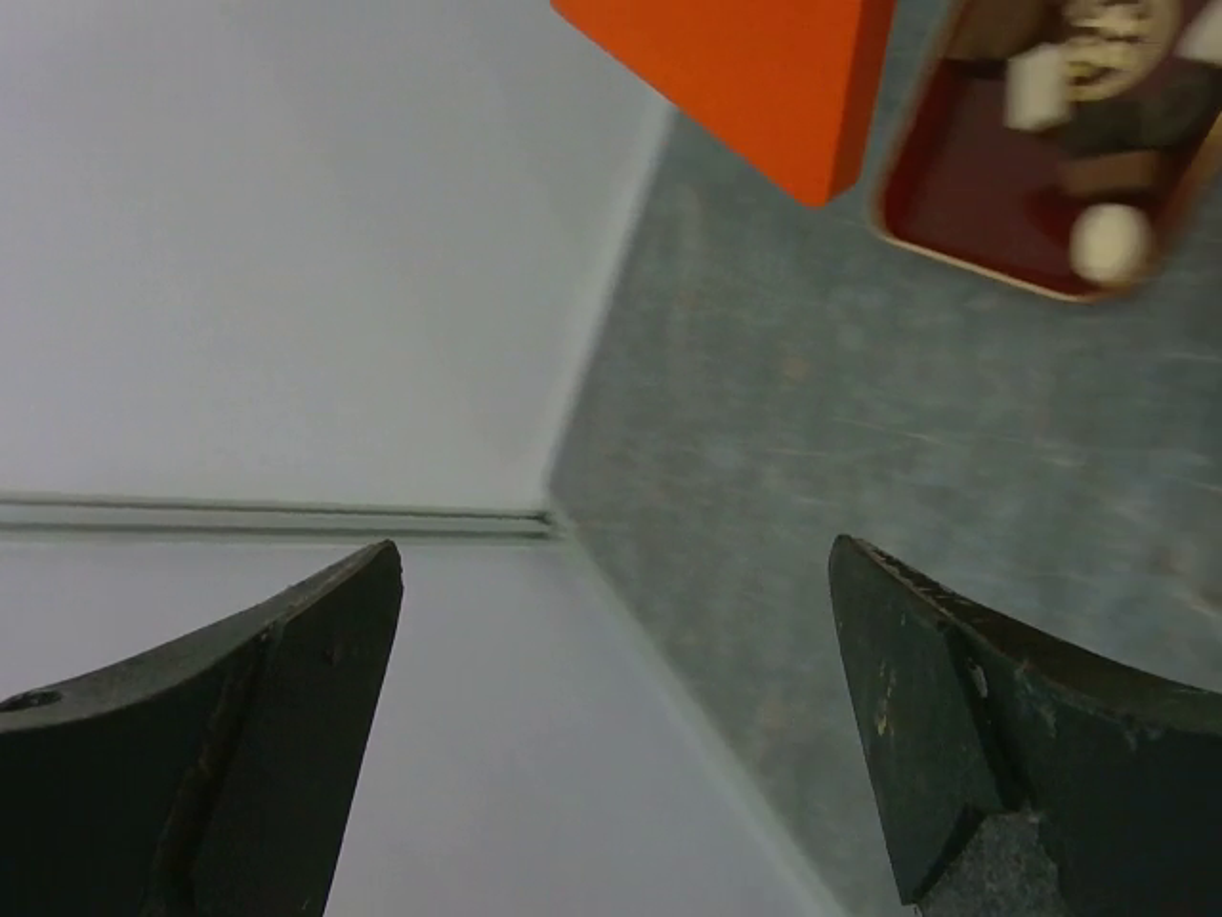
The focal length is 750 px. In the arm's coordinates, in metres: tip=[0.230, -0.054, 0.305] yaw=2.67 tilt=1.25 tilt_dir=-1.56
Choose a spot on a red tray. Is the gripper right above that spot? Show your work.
Red tray: at (969, 199)
Going straight down, the gripper lands at: (1173, 549)
Offset right in the image ≈ -0.078 m
Offset up in the image ≈ 0.188 m
Image right, in the arm's axes = (cos(yaw), sin(yaw)) = (cos(2.67), sin(2.67)) = (-0.891, 0.454)
Image up, in the arm's axes = (-sin(yaw), cos(yaw)) = (-0.454, -0.891)
Move = offset right × image right + offset up × image up = -0.078 × (-0.891, 0.454) + 0.188 × (-0.454, -0.891) = (-0.016, -0.203) m
Target = tip + move = (0.230, -0.054) + (-0.016, -0.203) = (0.214, -0.257) m
Distance to move = √((-0.016)² + (-0.203)²) = 0.204 m
Lined up (within 0.02 m)? 0.204 ≥ 0.02, so no
